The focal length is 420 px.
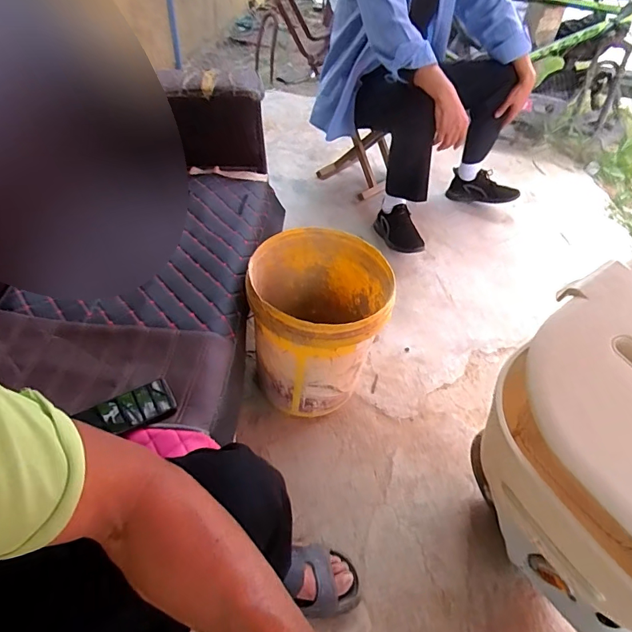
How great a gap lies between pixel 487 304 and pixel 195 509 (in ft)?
3.855

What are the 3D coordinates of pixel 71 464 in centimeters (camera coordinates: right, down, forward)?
(-17.0, 10.3, 29.4)

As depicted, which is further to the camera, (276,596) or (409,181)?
(409,181)

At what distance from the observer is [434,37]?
4.709 ft

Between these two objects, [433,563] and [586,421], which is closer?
[586,421]

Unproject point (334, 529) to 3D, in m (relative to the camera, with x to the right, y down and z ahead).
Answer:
(0.038, 0.443, 0.874)

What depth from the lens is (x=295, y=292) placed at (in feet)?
3.631

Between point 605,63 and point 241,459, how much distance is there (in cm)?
247.5

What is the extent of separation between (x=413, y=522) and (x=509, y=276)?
0.869m

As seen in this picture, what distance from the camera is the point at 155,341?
0.768 meters

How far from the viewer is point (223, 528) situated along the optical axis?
35.6 cm

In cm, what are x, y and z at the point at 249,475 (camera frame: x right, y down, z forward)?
(-7.0, 16.8, 44.5)

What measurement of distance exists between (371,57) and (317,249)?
2.370ft

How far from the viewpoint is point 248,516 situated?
43.0cm

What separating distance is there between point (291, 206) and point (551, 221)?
109.7 cm

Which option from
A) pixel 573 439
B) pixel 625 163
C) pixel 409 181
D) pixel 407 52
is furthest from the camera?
pixel 625 163

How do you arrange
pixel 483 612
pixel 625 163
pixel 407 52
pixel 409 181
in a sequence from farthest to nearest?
pixel 625 163
pixel 409 181
pixel 407 52
pixel 483 612

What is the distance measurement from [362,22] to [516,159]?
119.0 centimetres

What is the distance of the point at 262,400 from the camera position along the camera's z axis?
1.106 metres

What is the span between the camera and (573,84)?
80.51 inches

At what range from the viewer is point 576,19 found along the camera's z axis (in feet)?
6.419

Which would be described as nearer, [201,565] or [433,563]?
[201,565]

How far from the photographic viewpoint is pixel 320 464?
0.969 meters
